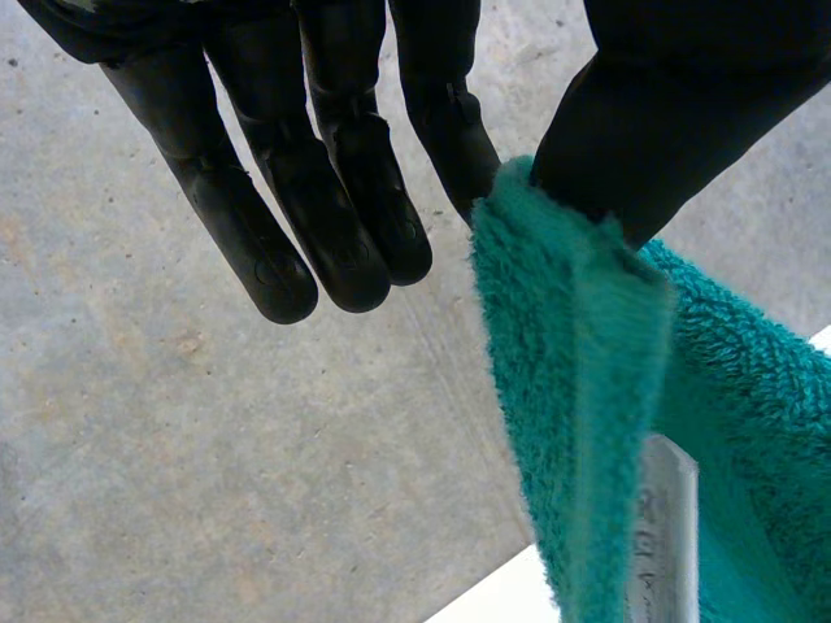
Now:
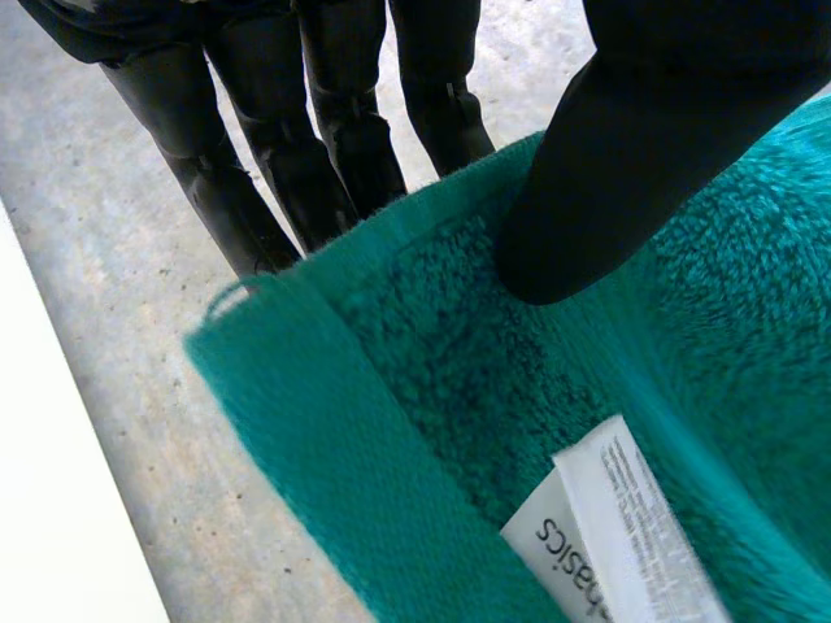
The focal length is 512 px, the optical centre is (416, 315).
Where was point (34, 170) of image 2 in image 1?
out of view
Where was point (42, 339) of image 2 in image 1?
out of view
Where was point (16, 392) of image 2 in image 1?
out of view
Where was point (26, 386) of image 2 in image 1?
out of view
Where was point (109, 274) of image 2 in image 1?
out of view
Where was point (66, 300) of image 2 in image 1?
out of view
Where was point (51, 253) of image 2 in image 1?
out of view
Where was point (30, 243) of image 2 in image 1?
out of view
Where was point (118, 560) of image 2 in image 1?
out of view
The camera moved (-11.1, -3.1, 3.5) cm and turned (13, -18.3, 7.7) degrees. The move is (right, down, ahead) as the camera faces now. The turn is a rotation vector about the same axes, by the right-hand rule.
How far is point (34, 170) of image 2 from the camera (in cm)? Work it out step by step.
In image 1: out of view, so can't triangulate
Depth by eye ≈ 67.7 cm
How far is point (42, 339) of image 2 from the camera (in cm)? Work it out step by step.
In image 1: out of view, so can't triangulate
Depth by eye ≈ 58.2 cm
